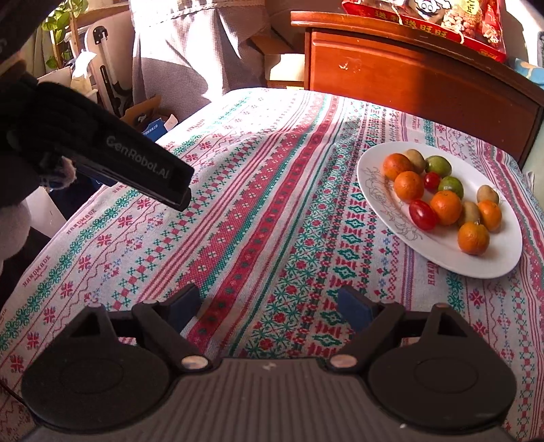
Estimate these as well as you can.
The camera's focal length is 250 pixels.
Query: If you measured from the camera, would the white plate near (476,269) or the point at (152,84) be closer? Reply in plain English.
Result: The white plate near (476,269), I think.
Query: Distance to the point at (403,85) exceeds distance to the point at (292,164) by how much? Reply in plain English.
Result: Depth difference is 64 millimeters.
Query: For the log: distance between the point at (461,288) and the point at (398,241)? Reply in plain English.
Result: I'd say 69 millimeters.
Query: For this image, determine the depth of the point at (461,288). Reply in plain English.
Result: Around 154 millimeters.
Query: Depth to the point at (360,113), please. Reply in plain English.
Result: Its depth is about 361 millimeters.
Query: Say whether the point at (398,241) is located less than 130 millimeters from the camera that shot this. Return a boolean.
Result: false
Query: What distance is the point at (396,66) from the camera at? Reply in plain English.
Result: Depth: 310 millimeters.
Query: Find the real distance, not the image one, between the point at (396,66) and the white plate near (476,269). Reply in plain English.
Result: 338 millimeters
